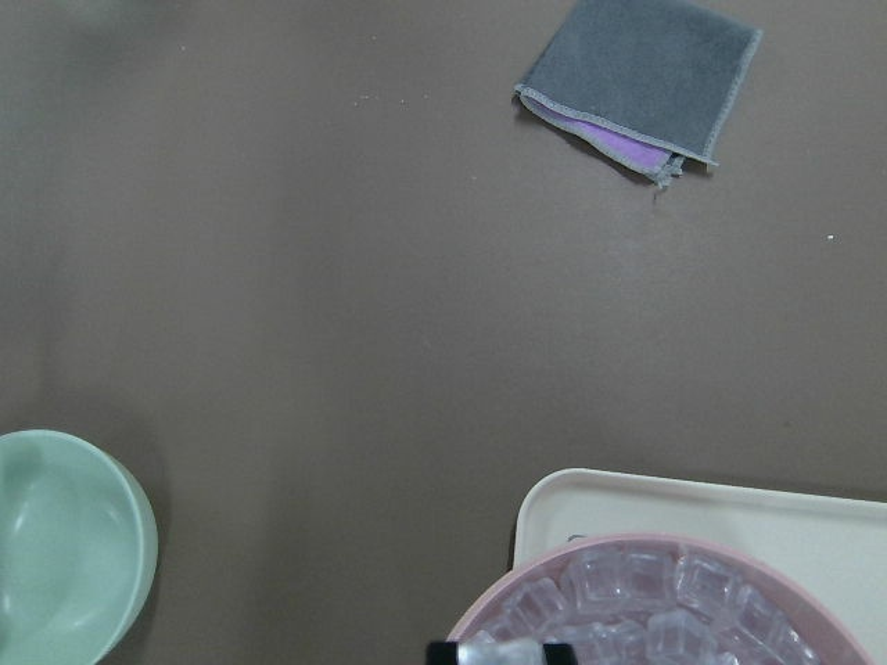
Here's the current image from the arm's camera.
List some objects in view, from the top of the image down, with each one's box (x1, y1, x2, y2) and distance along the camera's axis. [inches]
- gray cloth: [516, 0, 761, 184], 16.7 in
- mint green bowl: [0, 429, 158, 665], 14.6 in
- white tray: [514, 470, 887, 664], 13.7 in
- pink bowl: [449, 533, 875, 665], 10.2 in
- clear plastic ice cube: [621, 547, 676, 612], 11.3 in
- clear plastic ice cube: [560, 547, 624, 617], 11.2 in
- clear plastic ice cube: [676, 553, 741, 619], 11.1 in
- clear plastic ice cube: [504, 578, 568, 632], 11.3 in
- clear plastic ice cube: [712, 585, 787, 659], 10.9 in
- clear plastic ice cube: [463, 629, 496, 644], 11.3 in

